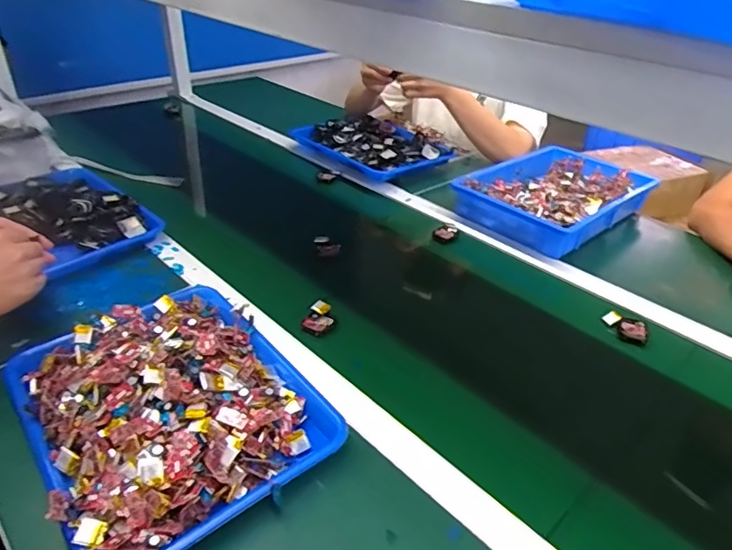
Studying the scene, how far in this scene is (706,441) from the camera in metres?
1.054

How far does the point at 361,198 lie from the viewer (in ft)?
3.774

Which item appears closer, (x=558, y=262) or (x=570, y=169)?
(x=558, y=262)

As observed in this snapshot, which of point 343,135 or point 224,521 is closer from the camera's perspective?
point 224,521

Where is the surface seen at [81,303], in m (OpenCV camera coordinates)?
(-0.382, 0.038, 0.734)

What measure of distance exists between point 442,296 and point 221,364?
0.870 m

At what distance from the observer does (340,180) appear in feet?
3.567

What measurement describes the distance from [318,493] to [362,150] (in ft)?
2.559

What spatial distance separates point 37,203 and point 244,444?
24.60 inches

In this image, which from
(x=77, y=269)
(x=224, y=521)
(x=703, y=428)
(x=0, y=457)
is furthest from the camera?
(x=703, y=428)

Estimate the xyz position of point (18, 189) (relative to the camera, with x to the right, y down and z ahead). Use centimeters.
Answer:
(-59.0, -14.7, 92.7)

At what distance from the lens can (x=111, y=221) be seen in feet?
2.762

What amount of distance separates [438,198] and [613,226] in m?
0.355

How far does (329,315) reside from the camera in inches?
28.56

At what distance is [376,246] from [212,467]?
87.7cm

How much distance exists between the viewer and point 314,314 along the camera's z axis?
71.6 centimetres

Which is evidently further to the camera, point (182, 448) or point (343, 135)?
point (343, 135)

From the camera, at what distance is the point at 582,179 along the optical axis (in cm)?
106.2

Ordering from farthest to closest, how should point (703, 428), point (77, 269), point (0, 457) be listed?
point (703, 428) > point (77, 269) > point (0, 457)

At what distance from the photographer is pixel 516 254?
0.896m

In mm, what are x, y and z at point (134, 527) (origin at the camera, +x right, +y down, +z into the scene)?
(-191, 209, 454)

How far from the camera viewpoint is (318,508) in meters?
0.489
